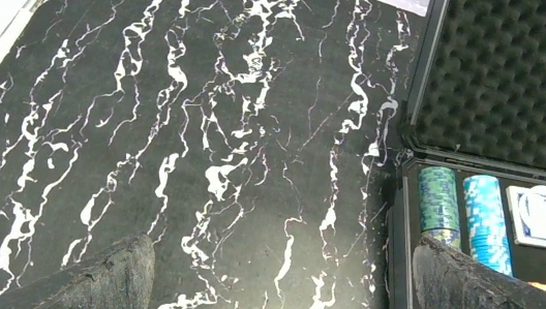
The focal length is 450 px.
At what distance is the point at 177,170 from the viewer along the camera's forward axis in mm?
469

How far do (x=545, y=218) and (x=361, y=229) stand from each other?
193mm

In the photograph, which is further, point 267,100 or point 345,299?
point 267,100

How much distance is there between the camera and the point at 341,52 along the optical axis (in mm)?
593

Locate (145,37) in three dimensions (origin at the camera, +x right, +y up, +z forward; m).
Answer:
(-0.150, 0.137, 0.545)

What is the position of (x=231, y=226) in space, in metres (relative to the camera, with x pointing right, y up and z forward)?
(-0.042, -0.073, 0.449)

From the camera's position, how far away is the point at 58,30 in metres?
0.527

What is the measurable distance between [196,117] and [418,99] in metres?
0.238

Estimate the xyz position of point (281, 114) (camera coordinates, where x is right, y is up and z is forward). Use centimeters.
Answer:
(1.1, 4.6, 52.8)

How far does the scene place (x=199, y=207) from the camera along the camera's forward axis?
1.487ft

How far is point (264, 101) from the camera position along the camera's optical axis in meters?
0.532

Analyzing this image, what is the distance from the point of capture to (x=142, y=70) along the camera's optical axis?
1.710 ft

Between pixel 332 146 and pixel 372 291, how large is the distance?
17.1 centimetres

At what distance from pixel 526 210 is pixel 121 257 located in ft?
1.491

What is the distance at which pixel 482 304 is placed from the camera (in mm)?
92

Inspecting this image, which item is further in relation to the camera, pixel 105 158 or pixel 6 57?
pixel 6 57

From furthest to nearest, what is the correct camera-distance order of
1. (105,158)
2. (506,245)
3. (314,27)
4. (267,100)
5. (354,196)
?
(314,27) → (267,100) → (354,196) → (105,158) → (506,245)

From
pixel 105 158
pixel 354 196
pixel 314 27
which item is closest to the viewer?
pixel 105 158

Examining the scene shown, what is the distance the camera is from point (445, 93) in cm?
48.3

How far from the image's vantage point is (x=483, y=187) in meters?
0.448

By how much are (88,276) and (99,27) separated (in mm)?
499

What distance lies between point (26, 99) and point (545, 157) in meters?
0.574

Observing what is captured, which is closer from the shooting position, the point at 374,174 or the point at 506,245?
the point at 506,245
